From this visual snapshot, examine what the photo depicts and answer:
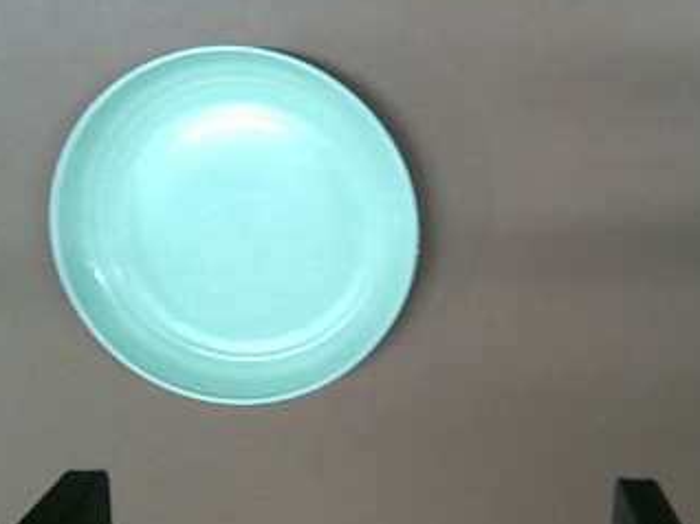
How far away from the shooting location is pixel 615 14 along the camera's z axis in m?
0.44

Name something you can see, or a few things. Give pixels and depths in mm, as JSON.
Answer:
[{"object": "plate", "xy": [236, 225], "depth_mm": 490}]

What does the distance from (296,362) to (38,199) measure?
0.17 m

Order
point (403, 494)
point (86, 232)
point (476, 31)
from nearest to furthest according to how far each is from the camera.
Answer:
1. point (476, 31)
2. point (86, 232)
3. point (403, 494)

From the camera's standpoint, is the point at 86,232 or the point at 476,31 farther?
the point at 86,232

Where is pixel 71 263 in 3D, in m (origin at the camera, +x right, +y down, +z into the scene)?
(-0.153, 0.000, 0.487)

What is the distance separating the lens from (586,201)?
18.51 inches

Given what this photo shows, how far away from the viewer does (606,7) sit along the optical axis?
0.44 meters

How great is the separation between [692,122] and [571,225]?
0.288 feet

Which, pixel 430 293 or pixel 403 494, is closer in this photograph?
pixel 430 293

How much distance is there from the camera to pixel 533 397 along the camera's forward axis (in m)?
0.50

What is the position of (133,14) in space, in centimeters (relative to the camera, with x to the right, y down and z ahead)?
(-11.8, -13.6, 46.8)

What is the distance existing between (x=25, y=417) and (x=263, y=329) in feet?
0.52

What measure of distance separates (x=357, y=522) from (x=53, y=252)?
0.791 feet

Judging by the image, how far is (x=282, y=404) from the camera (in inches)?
20.48

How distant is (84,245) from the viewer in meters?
0.49

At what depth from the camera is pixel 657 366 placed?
49.2 centimetres

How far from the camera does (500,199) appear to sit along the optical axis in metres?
0.47
